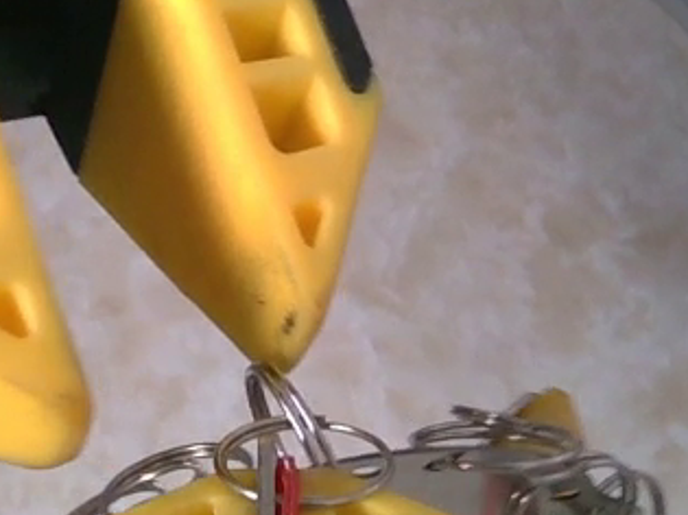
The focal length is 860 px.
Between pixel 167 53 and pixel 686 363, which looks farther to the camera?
pixel 686 363

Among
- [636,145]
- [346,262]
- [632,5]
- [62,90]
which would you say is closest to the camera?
[62,90]

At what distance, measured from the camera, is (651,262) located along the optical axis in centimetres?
60.4

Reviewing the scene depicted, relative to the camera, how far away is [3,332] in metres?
0.081

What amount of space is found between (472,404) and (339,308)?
10.5 centimetres

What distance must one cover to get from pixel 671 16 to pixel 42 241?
0.543m

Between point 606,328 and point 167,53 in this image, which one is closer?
point 167,53

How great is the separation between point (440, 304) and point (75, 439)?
0.503 metres

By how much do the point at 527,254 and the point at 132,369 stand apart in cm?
27.7

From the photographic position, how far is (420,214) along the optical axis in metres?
0.618

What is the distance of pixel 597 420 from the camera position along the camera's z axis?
21.42 inches

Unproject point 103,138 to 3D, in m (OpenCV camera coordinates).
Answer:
(-0.039, -0.019, 0.137)

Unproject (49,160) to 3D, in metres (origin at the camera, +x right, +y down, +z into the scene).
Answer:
(-0.223, -0.073, 0.632)

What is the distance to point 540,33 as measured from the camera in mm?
715

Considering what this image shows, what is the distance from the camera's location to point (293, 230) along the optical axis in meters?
0.103

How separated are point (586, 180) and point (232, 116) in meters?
0.568

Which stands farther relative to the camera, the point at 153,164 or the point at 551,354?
the point at 551,354

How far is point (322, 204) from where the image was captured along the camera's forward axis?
0.107 m

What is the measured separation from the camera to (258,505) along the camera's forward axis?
0.083 m

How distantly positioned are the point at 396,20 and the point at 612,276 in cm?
28.0

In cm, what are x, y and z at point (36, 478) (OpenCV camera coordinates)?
(-18.4, 13.2, 51.0)

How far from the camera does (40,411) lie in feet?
0.270

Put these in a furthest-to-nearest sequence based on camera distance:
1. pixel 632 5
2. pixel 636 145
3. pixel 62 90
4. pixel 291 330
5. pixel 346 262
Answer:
pixel 632 5 > pixel 636 145 > pixel 346 262 > pixel 62 90 > pixel 291 330
